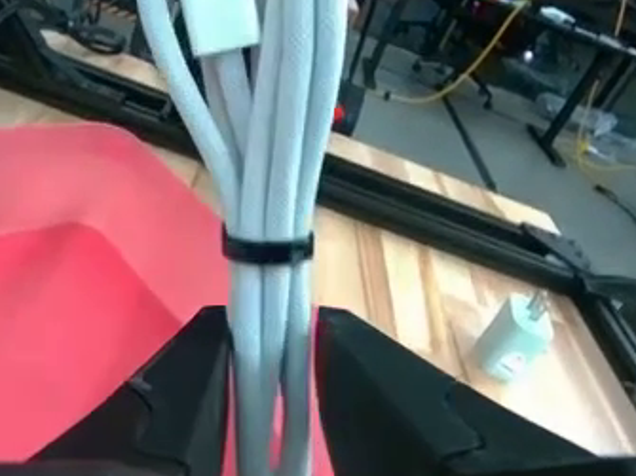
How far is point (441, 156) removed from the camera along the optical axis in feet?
10.729

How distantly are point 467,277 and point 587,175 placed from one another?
3.868m

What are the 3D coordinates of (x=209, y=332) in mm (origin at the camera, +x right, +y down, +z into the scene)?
(-16, 14, 91)

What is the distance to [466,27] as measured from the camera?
4.220 metres

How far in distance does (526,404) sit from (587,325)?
161mm

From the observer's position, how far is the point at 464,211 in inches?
23.39

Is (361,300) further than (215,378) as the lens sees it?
Yes

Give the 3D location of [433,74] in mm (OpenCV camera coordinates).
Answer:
(753, -1089, 4288)

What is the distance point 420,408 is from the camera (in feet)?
0.239

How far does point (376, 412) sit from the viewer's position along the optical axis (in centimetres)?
8.0

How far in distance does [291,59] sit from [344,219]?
0.452m

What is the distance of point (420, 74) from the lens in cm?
420.9

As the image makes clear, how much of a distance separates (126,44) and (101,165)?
1.106 feet

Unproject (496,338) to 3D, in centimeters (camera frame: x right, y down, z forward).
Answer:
(11.6, 6.6, 43.2)

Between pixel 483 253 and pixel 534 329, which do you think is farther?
pixel 483 253

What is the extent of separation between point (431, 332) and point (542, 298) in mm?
74

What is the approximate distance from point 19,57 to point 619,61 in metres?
4.296

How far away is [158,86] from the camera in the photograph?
0.587 meters

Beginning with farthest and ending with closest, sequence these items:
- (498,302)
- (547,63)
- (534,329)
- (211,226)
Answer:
(547,63) → (498,302) → (534,329) → (211,226)

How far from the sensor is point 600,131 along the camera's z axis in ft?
13.870

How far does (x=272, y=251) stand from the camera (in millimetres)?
92

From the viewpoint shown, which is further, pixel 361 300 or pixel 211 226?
pixel 361 300

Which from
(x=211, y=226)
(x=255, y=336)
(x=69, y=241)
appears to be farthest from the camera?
(x=69, y=241)
